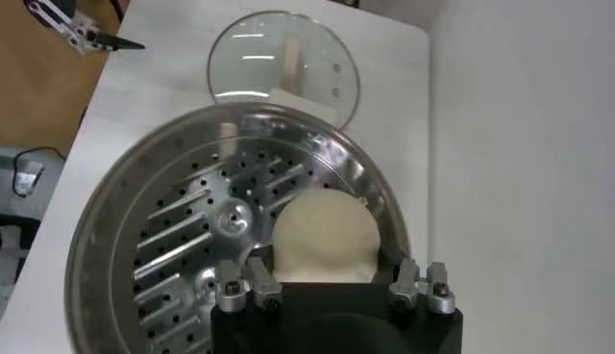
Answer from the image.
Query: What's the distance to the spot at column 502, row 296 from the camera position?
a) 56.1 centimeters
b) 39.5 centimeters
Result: b
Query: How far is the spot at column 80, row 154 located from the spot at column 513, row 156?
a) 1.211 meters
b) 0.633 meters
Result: b
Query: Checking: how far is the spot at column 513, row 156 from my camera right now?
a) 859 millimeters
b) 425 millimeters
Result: b
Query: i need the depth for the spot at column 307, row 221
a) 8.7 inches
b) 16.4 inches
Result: a
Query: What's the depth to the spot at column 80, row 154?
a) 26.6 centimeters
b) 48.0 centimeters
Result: b
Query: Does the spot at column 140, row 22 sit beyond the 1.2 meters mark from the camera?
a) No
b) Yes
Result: a
